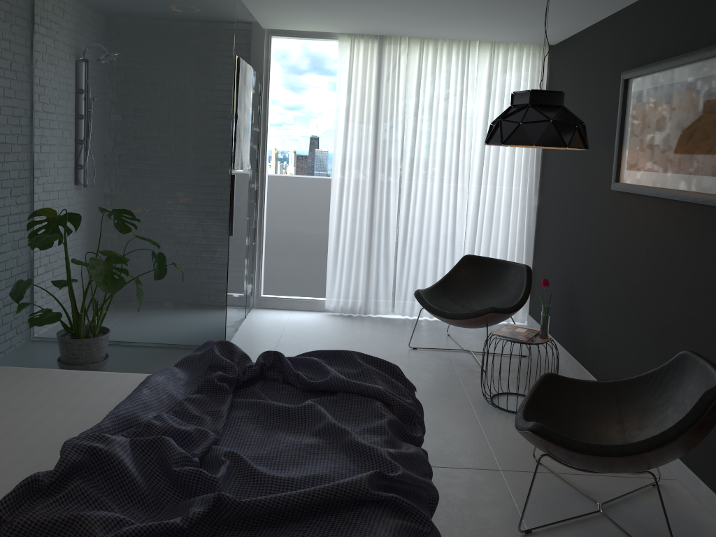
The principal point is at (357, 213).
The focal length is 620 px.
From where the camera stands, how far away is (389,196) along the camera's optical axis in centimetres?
549

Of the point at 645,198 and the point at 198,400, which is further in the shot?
the point at 645,198

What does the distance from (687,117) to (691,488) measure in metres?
1.76

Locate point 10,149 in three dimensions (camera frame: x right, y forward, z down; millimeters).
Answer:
(-2289, 4073, -418)

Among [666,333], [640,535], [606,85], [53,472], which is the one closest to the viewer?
[53,472]

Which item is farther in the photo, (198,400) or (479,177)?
(479,177)

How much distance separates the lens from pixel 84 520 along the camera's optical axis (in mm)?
1478

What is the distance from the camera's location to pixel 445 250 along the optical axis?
5.53 meters

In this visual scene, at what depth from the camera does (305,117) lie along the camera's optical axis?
18.2ft

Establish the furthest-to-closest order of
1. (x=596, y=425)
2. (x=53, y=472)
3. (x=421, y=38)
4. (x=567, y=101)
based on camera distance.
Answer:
(x=421, y=38), (x=567, y=101), (x=596, y=425), (x=53, y=472)

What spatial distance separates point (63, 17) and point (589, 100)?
3.71m

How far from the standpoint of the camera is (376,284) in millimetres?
5562

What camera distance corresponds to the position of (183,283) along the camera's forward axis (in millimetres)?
4428

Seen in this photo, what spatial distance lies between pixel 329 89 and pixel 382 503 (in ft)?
14.0

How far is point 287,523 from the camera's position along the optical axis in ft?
5.36

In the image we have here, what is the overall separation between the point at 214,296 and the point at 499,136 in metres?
2.30

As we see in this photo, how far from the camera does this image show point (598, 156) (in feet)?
13.7

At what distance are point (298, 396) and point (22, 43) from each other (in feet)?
10.7

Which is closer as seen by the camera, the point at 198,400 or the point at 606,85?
the point at 198,400

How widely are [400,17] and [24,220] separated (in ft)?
9.94

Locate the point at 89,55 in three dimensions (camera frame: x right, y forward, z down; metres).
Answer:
(-1.85, 4.26, -1.09)

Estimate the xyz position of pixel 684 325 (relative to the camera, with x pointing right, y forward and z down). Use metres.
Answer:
(1.59, 3.00, 0.54)

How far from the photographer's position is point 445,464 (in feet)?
9.84
